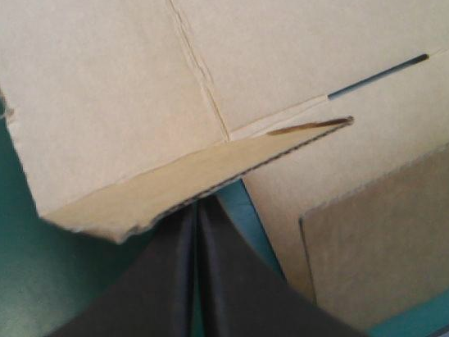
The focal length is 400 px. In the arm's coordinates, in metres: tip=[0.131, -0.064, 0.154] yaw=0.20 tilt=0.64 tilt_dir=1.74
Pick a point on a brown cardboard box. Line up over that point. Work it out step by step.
Brown cardboard box: pixel (146, 62)
Where the gripper would land: (192, 229)
Error right in the image: about -0.021 m
Error up in the image: about 0.086 m
Image right, in the arm's axes = (cos(yaw), sin(yaw)) = (cos(0.20), sin(0.20)) = (0.980, 0.199)
Image up, in the arm's axes = (-sin(yaw), cos(yaw)) = (-0.199, 0.980)
Move = error right * image right + error up * image up = -0.021 * (0.980, 0.199) + 0.086 * (-0.199, 0.980) = (-0.038, 0.080) m
Target = tip + move = (0.131, -0.064) + (-0.038, 0.080) = (0.093, 0.016) m
Length of the move = sqrt((-0.038)^2 + 0.080^2) = 0.089 m
Lined up already (within 0.02 m)? 0.089 >= 0.02, so no
